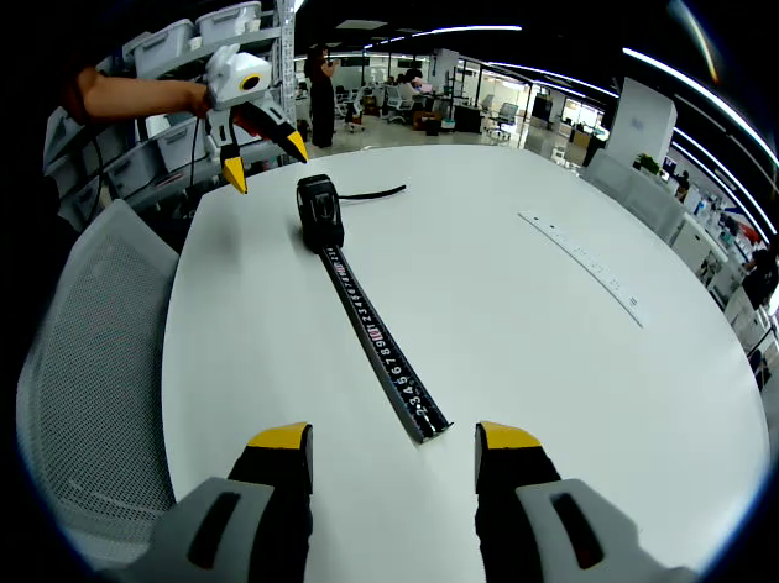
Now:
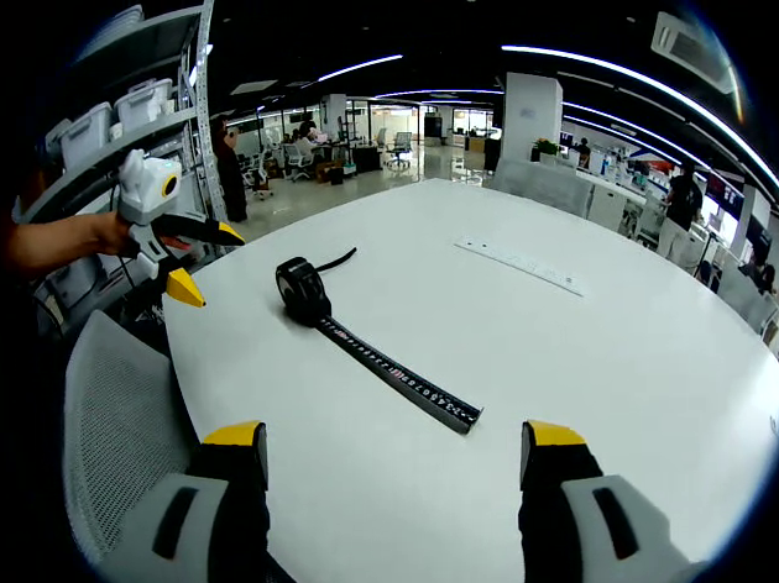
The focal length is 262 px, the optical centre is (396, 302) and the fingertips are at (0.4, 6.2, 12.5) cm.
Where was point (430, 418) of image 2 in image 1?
[390, 405]
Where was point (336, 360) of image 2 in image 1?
[322, 295]
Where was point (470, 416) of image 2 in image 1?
[434, 425]
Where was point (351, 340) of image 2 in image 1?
[347, 278]
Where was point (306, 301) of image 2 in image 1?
[314, 223]
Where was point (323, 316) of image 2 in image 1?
[332, 245]
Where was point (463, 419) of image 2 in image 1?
[422, 425]
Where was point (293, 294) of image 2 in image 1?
[305, 212]
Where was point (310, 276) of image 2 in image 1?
[326, 195]
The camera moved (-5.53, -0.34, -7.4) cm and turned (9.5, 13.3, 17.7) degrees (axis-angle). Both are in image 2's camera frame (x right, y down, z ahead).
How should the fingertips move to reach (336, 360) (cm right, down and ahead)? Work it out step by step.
In image 1: (322, 295)
Lens distortion: small
Corrected for the turn = (322, 295) rotated by (-9.5, -13.3, -17.7) degrees = (258, 376)
Shift in x = 258 - 336 = -78 px
Pixels from centre = 258 - 396 = -138 px
Depth = (focal length × move right - pixels from centre × move ahead) / shift = (262 × (-5.53) - (-138) × (-7.4)) / (-78) = (-1448.86 - 1021.2) / (-78) = -2470.06 / (-78) = 31.7 cm
Right of the camera ≈ -7.4 cm
Down from the camera ≈ 7.2 cm
From the fingertips = (right, down, depth) - fingertips = (-7.4, 7.2, 31.7) - (0.4, 6.2, 12.5) = (-7.8, 1.0, 19.2) cm
Would closing now pinch that exact spot? no
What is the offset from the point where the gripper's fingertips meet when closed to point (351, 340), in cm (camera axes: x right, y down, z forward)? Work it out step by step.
In image 1: (347, 278)
Lens distortion: small
Corrected for the turn = (347, 278) rotated by (-9.5, -13.3, -17.7) degrees = (282, 348)
Shift in x = 282 - 351 = -69 px
Pixels from centre = 282 - 396 = -114 px
Depth = (focal length × move right - pixels from centre × move ahead) / shift = (262 × (-5.53) - (-114) × (-7.4)) / (-69) = (-1448.86 - 843.6) / (-69) = -2292.46 / (-69) = 33.2 cm
Right of the camera = (x - centre x) × depth / focal length = (351 - 396) × 33.2 / 262 = -5.7 cm
Down from the camera = (y - centre y) × depth / focal length = (340 - 302) × 33.2 / 262 = 4.8 cm
From the fingertips = (right, down, depth) - fingertips = (-5.7, 4.8, 33.2) - (0.4, 6.2, 12.5) = (-6.1, -1.4, 20.7) cm
Would closing now pinch that exact spot? no
